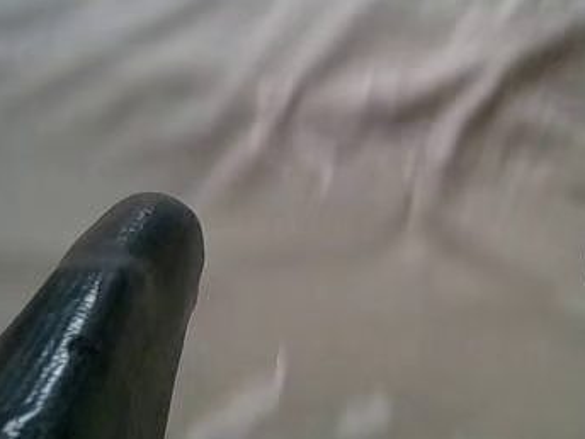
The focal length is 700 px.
Question: i need the depth for pixel (466,205)
[inches]
Answer: 16.0 inches

Question: Depth reading at pixel (441,50) (inches)?
Answer: 18.8 inches

Question: Distance from pixel (425,417) to pixel (140,319) (inches)?
Answer: 11.4 inches

Question: How much distance lies between pixel (466,205) and pixel (441,50), point to point (inches)?
Answer: 5.2 inches

Question: Checking: how far is pixel (245,267) from my camera right now (inches)?
Answer: 15.4 inches

